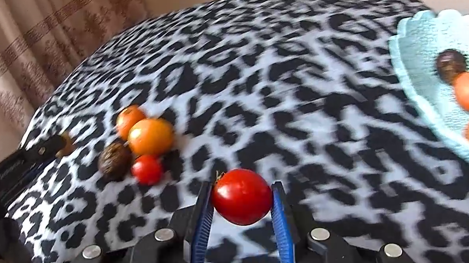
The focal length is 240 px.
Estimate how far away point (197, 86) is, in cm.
28.8
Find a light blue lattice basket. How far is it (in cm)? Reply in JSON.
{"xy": [420, 44], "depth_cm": 19.3}
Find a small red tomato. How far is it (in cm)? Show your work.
Location: (147, 169)
Edges: (133, 163), (162, 177)
Apparent size = √((162 - 133)² + (177 - 163)²) = 32 px
True size ≈ 2.9 cm
Depth = focal length × true size / apparent size = 240 × 2.9 / 32 = 21.8 cm
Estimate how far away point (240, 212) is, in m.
0.110
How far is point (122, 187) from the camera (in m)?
0.218
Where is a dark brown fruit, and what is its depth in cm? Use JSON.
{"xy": [116, 162], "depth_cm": 22.0}
